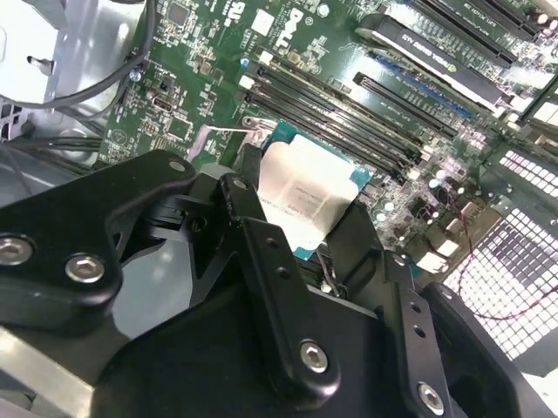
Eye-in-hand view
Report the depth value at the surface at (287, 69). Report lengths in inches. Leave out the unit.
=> 9.8
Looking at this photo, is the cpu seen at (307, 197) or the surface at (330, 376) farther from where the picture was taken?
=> cpu seen at (307, 197)
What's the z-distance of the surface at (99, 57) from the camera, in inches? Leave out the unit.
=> 10.1
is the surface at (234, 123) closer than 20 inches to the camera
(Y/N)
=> Y.
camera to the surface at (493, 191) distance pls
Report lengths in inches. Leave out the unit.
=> 11.5
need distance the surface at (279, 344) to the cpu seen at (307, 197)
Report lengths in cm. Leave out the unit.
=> 9.0
